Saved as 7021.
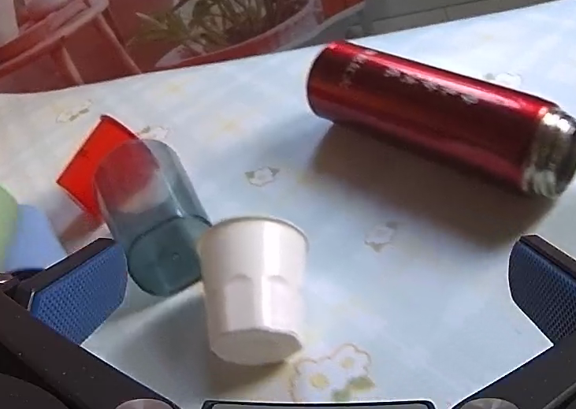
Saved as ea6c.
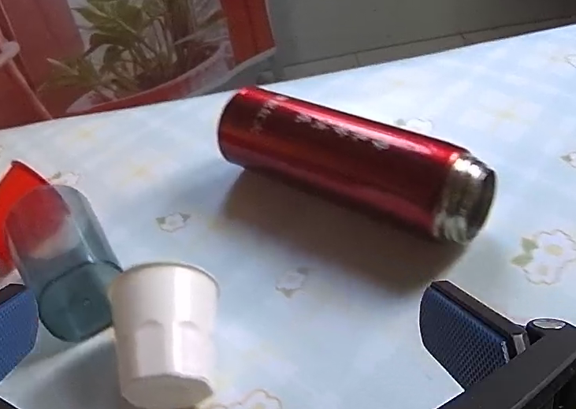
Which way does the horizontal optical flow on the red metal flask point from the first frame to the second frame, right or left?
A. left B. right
A

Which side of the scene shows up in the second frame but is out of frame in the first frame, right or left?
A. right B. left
A

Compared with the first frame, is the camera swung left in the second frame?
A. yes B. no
B

